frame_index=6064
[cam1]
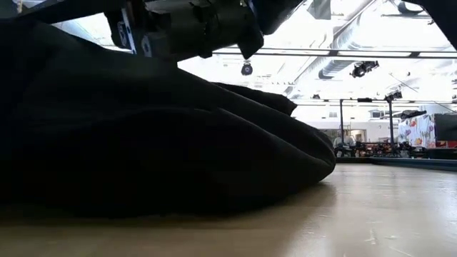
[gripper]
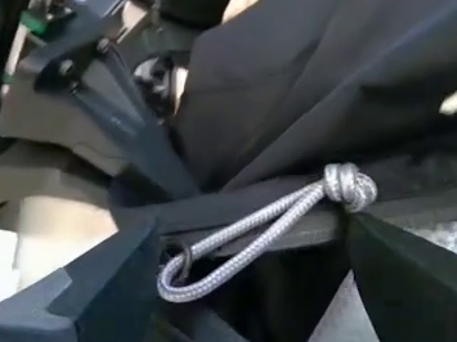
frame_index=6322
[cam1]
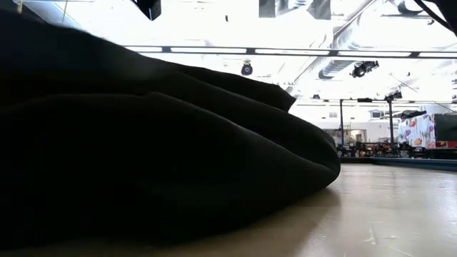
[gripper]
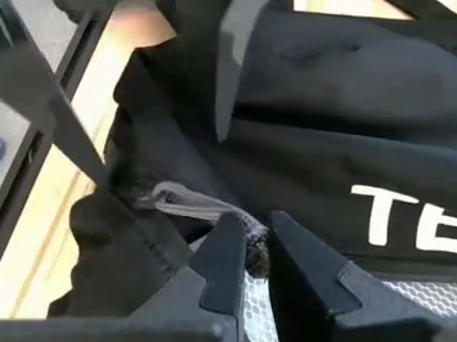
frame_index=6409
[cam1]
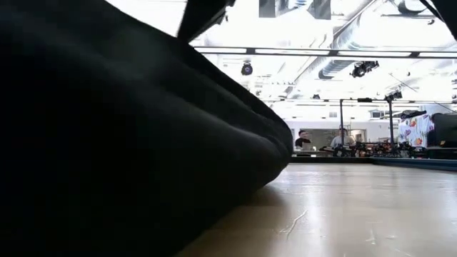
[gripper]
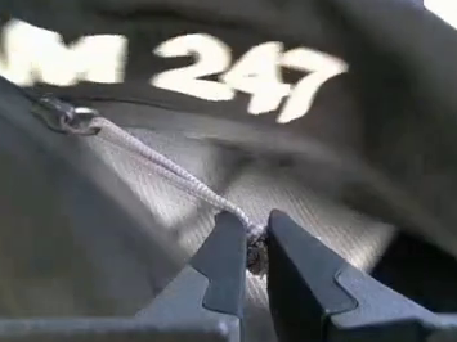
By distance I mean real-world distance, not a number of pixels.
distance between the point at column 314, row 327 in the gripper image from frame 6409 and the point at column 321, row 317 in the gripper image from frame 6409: 4 mm.
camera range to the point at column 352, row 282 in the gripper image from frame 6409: 69 mm.
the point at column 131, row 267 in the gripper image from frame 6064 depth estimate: 79 mm.
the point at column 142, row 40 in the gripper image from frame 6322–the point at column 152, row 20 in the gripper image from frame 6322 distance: 19 mm.
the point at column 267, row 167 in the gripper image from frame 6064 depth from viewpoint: 136 mm.
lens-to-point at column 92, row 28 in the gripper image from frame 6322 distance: 303 mm.
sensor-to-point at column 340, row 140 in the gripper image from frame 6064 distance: 126 mm.
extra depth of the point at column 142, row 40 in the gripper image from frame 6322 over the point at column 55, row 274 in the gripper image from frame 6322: 63 mm.
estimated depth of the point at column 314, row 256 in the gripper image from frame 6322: 79 mm.
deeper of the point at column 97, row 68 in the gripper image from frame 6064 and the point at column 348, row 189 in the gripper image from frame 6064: The point at column 97, row 68 in the gripper image from frame 6064.
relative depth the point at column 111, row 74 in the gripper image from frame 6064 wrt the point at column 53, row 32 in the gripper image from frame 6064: 23 mm.
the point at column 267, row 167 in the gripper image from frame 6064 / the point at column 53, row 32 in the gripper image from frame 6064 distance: 82 mm.
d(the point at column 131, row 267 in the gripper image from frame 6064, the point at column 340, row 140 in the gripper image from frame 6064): 75 mm.
